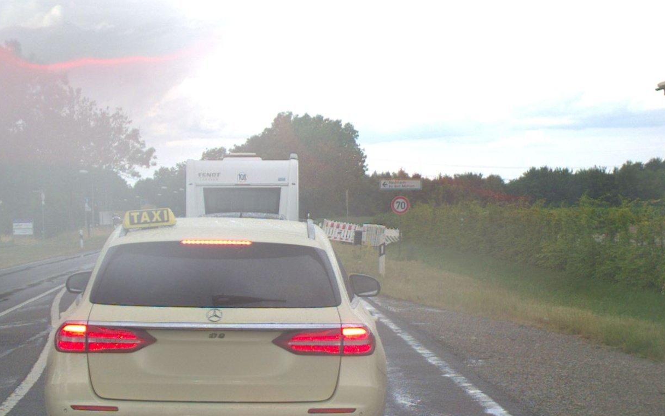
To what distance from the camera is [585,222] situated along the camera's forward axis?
150 feet

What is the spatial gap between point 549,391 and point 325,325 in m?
7.50

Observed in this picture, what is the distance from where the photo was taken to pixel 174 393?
9.22m

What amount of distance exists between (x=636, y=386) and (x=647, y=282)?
19413 millimetres

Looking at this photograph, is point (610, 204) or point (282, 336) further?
point (610, 204)

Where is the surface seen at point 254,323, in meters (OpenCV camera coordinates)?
(-0.39, 0.56, 9.26)

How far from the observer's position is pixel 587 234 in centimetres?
4401

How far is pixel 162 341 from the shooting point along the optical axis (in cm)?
923

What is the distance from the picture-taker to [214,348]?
923cm

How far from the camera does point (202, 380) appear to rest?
920 cm

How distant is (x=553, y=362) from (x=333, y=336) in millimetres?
10829

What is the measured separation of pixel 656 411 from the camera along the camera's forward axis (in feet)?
49.7

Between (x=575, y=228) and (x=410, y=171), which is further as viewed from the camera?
(x=410, y=171)

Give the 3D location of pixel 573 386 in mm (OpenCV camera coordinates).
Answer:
(2191, 1604, 17086)

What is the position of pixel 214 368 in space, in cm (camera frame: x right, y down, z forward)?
(-58, 79, 927)

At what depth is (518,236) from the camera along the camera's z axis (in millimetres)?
56818

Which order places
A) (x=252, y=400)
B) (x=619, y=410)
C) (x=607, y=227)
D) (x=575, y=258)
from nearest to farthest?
1. (x=252, y=400)
2. (x=619, y=410)
3. (x=607, y=227)
4. (x=575, y=258)

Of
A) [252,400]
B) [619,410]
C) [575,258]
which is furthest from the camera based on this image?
[575,258]

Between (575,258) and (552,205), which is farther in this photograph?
(552,205)

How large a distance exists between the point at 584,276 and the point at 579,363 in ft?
73.8

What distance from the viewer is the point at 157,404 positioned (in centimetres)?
921

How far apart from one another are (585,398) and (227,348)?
23.8 ft

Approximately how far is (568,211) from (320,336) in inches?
1531
